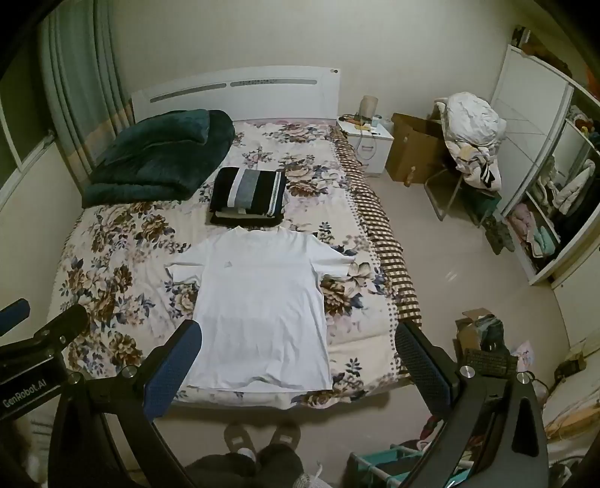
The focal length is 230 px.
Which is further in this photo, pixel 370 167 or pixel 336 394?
pixel 370 167

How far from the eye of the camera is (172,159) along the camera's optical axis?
1014mm

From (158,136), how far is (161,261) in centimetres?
81.6

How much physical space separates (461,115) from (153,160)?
2.214m

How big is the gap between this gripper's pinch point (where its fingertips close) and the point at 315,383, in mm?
626

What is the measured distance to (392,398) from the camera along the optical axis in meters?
0.983

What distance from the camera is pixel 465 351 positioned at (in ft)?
3.259

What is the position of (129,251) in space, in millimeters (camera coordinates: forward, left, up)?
(851, 771, 16)

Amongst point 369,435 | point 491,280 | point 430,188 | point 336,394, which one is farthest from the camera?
point 430,188

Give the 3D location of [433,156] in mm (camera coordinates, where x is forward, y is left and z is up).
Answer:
(1781, -1299, 941)

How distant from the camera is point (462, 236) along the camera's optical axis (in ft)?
5.704

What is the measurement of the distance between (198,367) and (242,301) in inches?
10.77

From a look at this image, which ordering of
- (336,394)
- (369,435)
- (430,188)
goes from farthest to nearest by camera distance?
(430,188), (369,435), (336,394)

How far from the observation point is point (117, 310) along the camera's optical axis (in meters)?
0.688

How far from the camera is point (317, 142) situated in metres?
1.473

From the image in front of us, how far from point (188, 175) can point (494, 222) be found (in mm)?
2648

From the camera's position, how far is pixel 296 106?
1.681 meters

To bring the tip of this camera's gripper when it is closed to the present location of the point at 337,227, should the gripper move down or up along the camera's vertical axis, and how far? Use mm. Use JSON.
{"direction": "up", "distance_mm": 158}

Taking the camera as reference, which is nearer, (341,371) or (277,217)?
(341,371)

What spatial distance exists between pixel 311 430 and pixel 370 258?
873mm

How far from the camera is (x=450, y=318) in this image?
1281 mm

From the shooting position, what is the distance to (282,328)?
2.343 ft

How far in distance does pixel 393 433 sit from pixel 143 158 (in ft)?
6.681

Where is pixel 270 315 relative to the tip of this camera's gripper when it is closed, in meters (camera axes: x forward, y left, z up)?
(0.605, 0.091, -0.162)

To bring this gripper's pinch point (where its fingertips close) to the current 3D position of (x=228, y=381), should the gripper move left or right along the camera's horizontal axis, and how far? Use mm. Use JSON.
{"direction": "left", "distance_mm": 221}

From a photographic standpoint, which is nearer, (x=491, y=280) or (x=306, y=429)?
(x=306, y=429)

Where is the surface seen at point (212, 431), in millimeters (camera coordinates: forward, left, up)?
(837, 425, -877)
